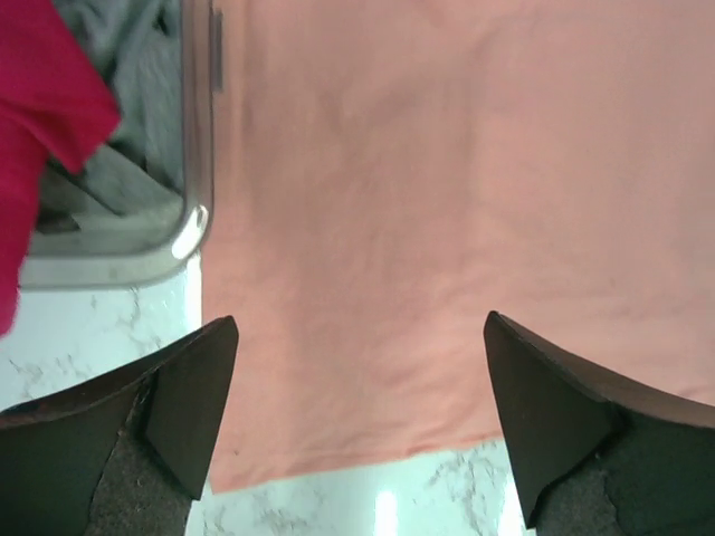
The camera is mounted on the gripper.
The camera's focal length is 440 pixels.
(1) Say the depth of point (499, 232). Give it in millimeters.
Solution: Around 340 millimeters.
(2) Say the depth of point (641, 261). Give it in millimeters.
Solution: Around 372 millimeters.
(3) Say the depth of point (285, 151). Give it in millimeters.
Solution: Around 296 millimeters.
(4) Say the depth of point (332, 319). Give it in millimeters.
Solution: Around 324 millimeters.
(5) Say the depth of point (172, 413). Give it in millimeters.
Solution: Around 98 millimeters.
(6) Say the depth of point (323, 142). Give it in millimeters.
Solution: Around 300 millimeters.
